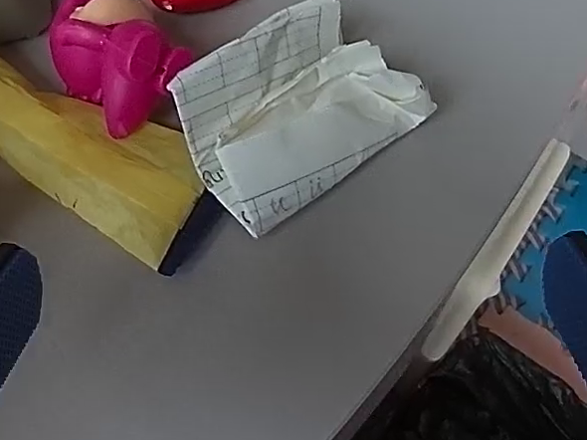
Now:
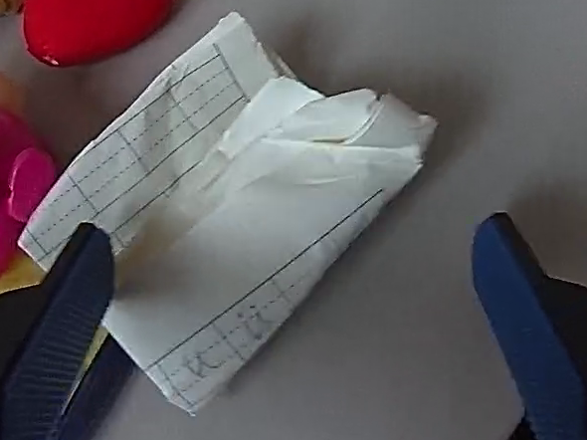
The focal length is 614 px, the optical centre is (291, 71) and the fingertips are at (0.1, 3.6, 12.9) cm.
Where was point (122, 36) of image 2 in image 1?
out of view
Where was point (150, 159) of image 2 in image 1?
[262, 66]
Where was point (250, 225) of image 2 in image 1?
[329, 128]
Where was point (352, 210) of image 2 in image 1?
[384, 138]
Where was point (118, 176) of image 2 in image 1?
[244, 74]
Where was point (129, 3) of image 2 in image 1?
out of view
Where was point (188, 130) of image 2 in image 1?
[284, 54]
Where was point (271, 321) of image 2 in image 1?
[321, 190]
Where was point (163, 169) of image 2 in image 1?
[265, 75]
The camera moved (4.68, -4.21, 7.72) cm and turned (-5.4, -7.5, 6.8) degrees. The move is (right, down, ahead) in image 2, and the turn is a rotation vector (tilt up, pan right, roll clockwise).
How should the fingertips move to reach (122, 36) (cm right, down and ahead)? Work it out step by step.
Same point in image 1: out of view, so can't triangulate
Depth ≈ 17.2 cm
Right of the camera ≈ -4.9 cm
Down from the camera ≈ -1.0 cm
From the fingertips = (right, down, depth) − fingertips = (-4.9, -1.0, 17.2) − (0.1, 3.6, 12.9) = (-5.0, -4.6, 4.3) cm
If I closed now, would that point be between the fingertips? no
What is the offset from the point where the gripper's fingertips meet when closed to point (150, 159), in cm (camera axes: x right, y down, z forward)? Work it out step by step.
Same point in image 1: (262, 66)
Lens distortion: small
With the camera's turn undone = (262, 66) rotated by (5.4, 7.5, -6.8) degrees = (339, 7)
Parallax in x = 339 − 150 = 189 px
Pixels from centre = 339 − 291 = 48 px
Depth = (focal length × move right − pixels from centre × move ahead) / parallax = (614 × 4.68 − 48 × 7.72) / 189 = (2873.52 − 370.56) / 189 = 2502.96 / 189 = 13.2 cm
Right of the camera = (x − centre x) × depth / focal length = (150 − 291) × 13.2 / 614 = -3.0 cm
Down from the camera = (y − centre y) × depth / focal length = (159 − 71) × 13.2 / 614 = 1.9 cm
From the fingertips = (right, down, depth) − fingertips = (-3.0, 1.9, 13.2) − (0.1, 3.6, 12.9) = (-3.1, -1.7, 0.3) cm
If I closed now, would that point be between the fingertips? maybe
